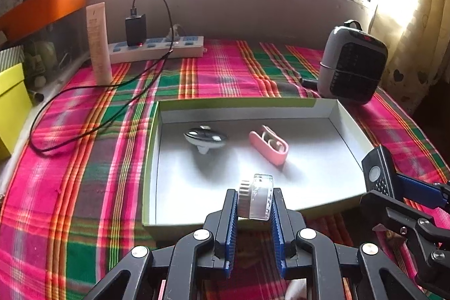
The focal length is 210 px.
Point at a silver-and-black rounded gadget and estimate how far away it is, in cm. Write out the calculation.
Pixel: (205, 138)
Edge pixels: (191, 144), (220, 132)
Span in the image = √((220 − 191)² + (144 − 132)²) = 31 px
Real span ≈ 3.2 cm
Depth = focal length × real span ÷ span in the image = 210 × 3.2 ÷ 31 = 21.7 cm
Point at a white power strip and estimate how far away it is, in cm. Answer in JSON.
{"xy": [156, 47], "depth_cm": 35.1}
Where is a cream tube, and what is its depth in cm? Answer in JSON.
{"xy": [99, 43], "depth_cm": 22.9}
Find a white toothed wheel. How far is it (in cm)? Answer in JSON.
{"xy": [257, 195], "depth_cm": 10.7}
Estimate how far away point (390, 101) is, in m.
0.41
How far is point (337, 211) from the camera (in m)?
0.18
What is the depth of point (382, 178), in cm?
12.9
